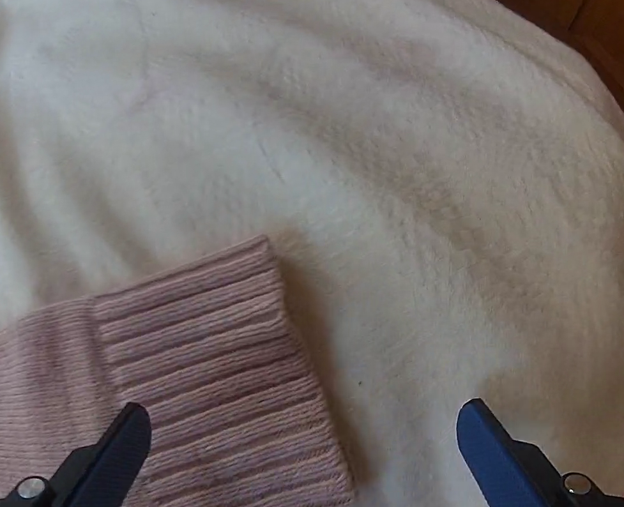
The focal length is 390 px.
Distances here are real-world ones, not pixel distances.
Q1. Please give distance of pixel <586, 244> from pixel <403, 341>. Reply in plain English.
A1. roughly 3.4 inches

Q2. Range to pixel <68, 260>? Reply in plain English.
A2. Maybe 5.8 inches.

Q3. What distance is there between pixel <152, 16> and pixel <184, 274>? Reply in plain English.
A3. About 7.1 inches, straight-line.

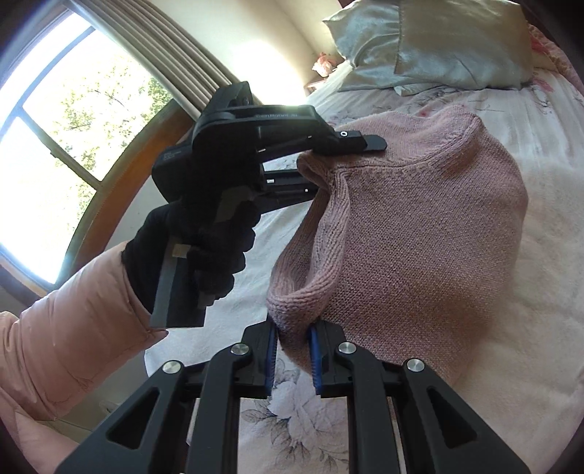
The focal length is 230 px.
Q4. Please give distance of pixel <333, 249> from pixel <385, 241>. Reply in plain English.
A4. roughly 1.3 inches

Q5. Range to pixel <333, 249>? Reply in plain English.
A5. Maybe 4.5 inches.

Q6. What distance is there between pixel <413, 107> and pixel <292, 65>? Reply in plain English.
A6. About 54.7 inches, straight-line.

